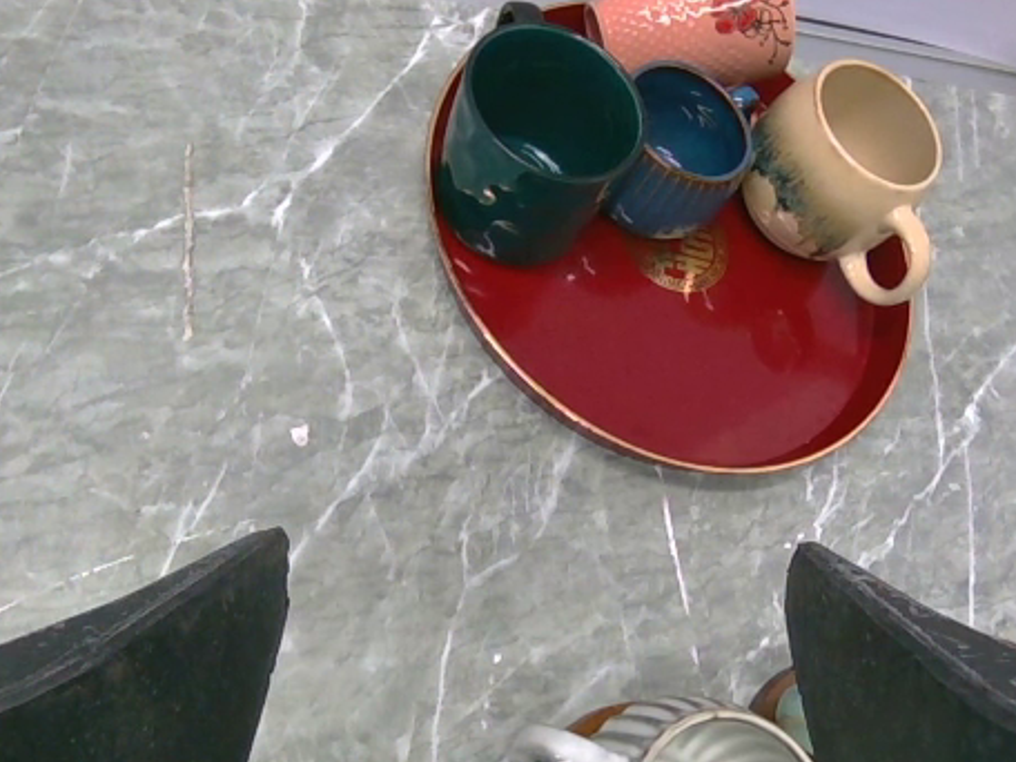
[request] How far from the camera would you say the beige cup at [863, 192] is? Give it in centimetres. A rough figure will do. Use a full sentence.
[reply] From the lens, the beige cup at [863, 192] is about 46cm away.
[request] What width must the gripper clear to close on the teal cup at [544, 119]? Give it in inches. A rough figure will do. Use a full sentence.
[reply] A grasp on the teal cup at [544, 119] requires a jaw opening of about 3in.
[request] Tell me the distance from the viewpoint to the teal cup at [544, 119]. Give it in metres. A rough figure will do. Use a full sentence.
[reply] Along the camera's viewing axis, the teal cup at [544, 119] is 0.45m out.
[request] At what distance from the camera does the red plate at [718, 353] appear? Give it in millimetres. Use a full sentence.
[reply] The red plate at [718, 353] has a depth from the camera of 491mm.
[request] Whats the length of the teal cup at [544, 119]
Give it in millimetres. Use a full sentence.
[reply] The object referred to as the teal cup at [544, 119] is roughly 112mm long.
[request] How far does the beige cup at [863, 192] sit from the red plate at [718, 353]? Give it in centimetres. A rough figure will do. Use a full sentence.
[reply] The Euclidean distance from the red plate at [718, 353] to the beige cup at [863, 192] measures 11cm.
